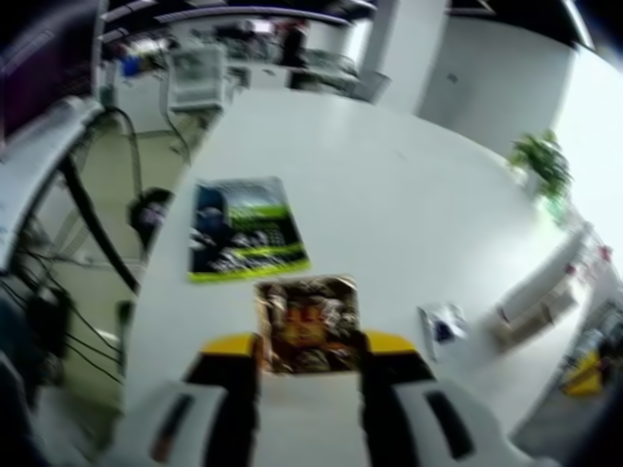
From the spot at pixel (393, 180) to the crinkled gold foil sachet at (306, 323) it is 34.9 cm.
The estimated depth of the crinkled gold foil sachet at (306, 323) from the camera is 11.3 cm.
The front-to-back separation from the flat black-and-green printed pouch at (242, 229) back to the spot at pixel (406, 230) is 5.5 cm.
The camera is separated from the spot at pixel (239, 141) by 39.7 cm.
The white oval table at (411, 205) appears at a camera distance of 34.6 cm.
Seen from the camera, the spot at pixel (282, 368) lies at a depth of 9.9 cm.
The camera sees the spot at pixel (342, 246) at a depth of 25.6 cm.
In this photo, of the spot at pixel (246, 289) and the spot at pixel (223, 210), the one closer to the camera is the spot at pixel (246, 289).
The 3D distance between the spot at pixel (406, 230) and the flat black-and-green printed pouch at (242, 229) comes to 21.8 cm.
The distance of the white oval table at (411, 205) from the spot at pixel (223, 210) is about 28.7 cm.
